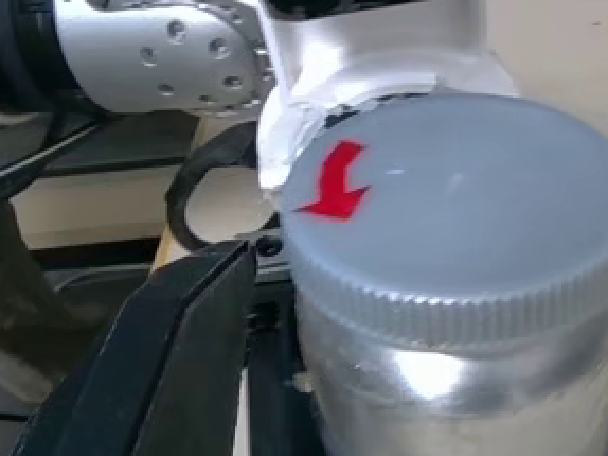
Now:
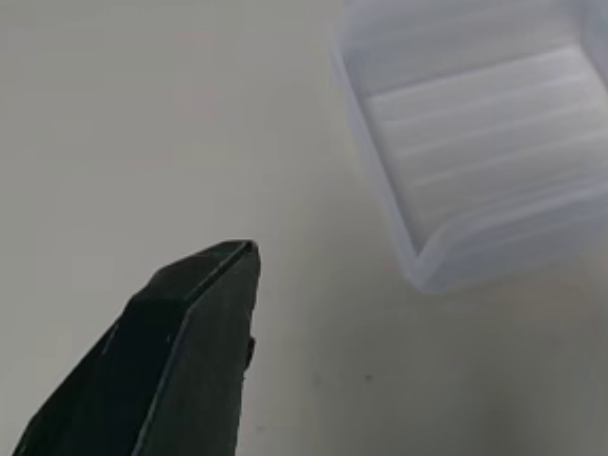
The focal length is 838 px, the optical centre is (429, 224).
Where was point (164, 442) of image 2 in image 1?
on the gripper
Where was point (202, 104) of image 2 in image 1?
out of view
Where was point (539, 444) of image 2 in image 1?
out of view
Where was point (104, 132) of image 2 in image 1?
out of view
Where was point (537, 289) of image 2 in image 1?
out of view
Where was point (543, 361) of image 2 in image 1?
out of view
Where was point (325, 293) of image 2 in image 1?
out of view
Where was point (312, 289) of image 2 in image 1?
out of view
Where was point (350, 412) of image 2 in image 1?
out of view
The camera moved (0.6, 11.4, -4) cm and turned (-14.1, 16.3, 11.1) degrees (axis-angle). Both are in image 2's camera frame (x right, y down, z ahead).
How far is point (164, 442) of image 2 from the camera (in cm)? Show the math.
Same point in image 1: it moves with the camera, so can't triangulate
Estimated depth: about 8.4 cm
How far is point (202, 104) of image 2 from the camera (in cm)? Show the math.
Same point in image 1: out of view, so can't triangulate
Estimated depth: about 28.3 cm
